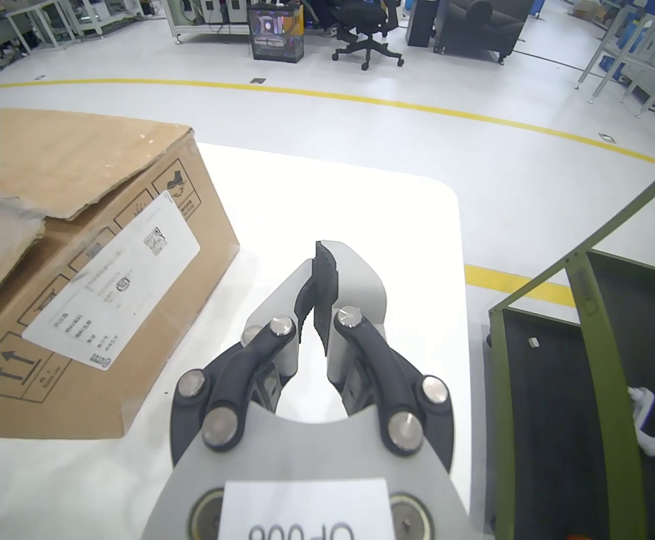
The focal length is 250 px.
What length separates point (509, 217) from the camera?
117.6 centimetres

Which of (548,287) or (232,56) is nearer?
(548,287)

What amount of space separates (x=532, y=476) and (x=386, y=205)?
30.49 inches

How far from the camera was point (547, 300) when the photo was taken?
0.925 metres

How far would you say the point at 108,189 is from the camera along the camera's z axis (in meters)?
0.152

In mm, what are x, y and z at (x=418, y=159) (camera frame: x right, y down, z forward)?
(599, -596, 1430)

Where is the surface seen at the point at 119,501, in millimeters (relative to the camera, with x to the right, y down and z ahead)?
(-168, 207, 187)

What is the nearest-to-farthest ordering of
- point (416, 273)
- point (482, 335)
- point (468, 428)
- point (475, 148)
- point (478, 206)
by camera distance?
point (468, 428) < point (416, 273) < point (482, 335) < point (478, 206) < point (475, 148)

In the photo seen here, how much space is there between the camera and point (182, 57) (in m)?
2.432

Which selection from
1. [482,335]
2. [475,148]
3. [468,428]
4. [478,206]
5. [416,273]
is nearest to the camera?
[468,428]

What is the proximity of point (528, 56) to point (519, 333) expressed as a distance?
3650 millimetres

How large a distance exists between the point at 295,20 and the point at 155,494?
117.99 inches

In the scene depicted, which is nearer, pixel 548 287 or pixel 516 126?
pixel 548 287

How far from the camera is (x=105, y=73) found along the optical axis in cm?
229.8

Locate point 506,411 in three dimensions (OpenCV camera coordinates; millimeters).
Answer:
(511, 408, 614)

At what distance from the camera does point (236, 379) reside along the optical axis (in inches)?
2.65

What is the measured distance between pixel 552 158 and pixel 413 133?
0.921 metres

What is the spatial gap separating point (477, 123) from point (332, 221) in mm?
1960

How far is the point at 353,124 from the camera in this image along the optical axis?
165.3cm

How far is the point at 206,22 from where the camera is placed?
2498mm

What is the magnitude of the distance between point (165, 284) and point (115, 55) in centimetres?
398.3

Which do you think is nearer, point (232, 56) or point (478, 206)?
point (478, 206)

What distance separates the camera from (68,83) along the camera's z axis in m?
2.229
